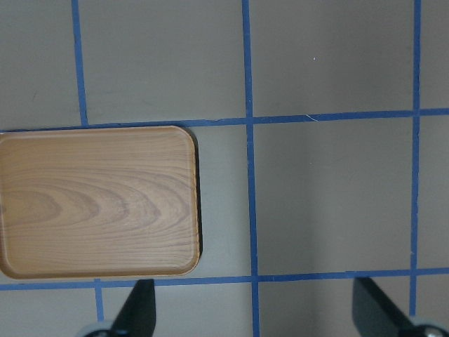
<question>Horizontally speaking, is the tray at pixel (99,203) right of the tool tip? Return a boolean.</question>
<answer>false</answer>
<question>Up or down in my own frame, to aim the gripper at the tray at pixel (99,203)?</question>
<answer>down</answer>
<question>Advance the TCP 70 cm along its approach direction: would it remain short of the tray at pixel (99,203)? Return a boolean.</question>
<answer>false</answer>
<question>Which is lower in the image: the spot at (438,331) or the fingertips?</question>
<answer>the spot at (438,331)</answer>
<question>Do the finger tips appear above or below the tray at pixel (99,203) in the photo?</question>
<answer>below</answer>
